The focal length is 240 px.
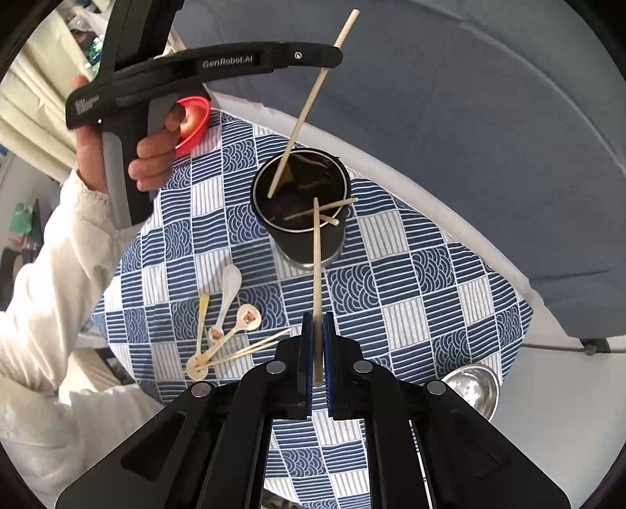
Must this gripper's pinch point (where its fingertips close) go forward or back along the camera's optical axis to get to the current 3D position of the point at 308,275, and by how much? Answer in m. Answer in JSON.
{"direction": "forward", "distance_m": 0.250}

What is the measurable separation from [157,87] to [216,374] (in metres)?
0.409

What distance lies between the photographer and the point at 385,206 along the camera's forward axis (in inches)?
15.31

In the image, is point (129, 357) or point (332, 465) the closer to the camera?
point (332, 465)

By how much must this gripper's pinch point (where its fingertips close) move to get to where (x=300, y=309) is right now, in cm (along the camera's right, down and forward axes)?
(-1.9, 3.9, 24.1)

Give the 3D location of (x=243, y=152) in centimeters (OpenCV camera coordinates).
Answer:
(-13.7, -21.7, 43.6)

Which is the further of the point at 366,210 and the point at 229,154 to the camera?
the point at 229,154

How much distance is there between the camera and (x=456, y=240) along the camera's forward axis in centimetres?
37.2

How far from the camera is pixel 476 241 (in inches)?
14.40

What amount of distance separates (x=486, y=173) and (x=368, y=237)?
215 millimetres

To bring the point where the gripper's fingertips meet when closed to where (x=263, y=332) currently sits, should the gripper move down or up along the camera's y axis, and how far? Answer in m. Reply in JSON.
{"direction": "down", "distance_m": 0.077}

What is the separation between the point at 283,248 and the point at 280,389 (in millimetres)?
254

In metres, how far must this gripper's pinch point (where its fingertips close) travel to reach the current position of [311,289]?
0.246

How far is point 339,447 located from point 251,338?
0.247m

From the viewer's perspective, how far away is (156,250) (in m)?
0.408

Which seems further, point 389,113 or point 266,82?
point 266,82

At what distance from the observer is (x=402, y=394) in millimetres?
67

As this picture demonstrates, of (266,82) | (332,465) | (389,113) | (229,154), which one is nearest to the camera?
(389,113)

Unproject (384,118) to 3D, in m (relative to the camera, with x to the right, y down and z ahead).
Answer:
(0.106, -0.207, 0.295)

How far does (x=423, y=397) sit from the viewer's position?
0.204ft

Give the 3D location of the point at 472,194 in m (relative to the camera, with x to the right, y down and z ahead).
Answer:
(0.247, -0.102, 0.300)

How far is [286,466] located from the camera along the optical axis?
31.5 centimetres

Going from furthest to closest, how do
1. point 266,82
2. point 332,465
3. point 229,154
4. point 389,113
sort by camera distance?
point 229,154
point 266,82
point 332,465
point 389,113

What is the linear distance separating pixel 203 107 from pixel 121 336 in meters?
0.531

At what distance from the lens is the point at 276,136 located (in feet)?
1.437

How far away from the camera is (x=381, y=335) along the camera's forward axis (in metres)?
0.350

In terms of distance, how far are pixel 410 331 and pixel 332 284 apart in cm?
14.8
